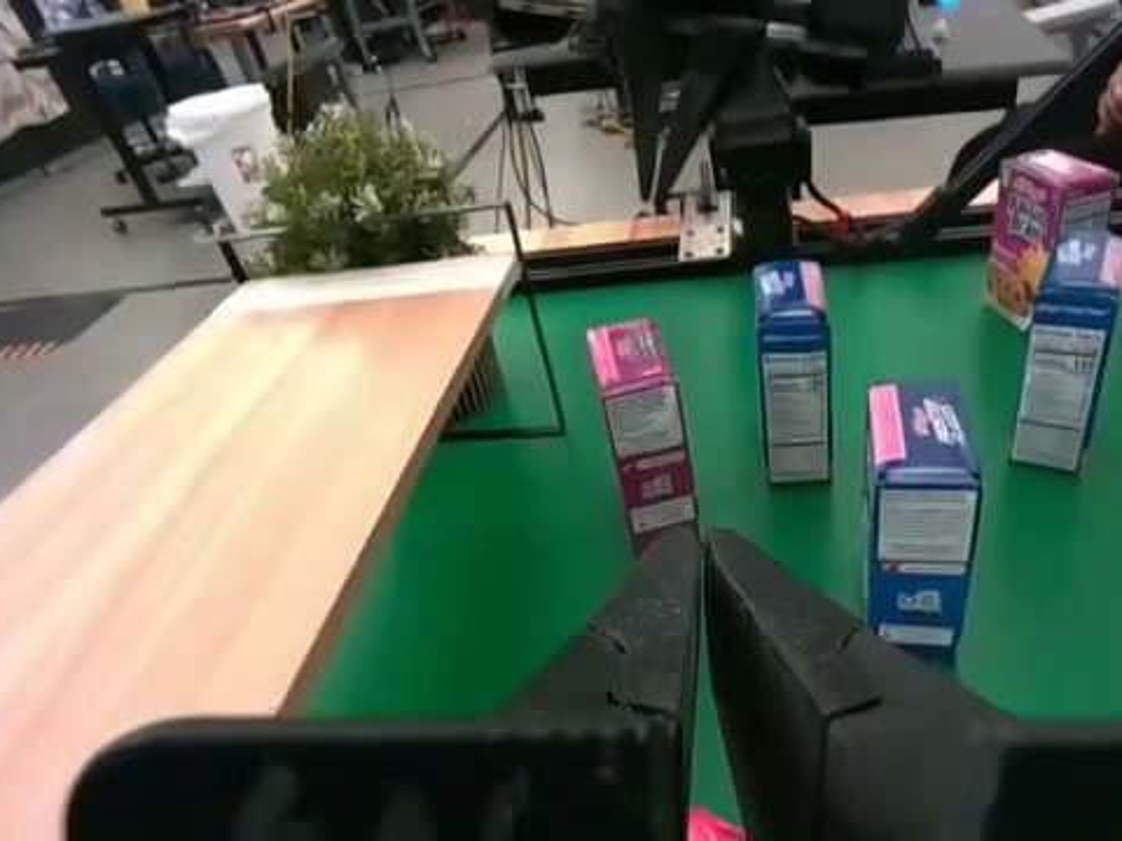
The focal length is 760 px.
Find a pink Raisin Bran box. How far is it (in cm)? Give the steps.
Pixel: (632, 372)
Endpoints: (611, 442), (684, 425)
Span in pixels = √((684 − 611)² + (442 − 425)²) = 75 px
Physical span ≈ 4.0 cm
Distance = focal length × physical span ÷ span in pixels = 760 × 4.0 ÷ 75 = 40.5 cm
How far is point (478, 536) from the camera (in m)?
0.496
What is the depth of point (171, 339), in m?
2.689
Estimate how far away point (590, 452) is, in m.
0.548
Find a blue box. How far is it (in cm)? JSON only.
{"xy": [793, 330], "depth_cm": 41.9}
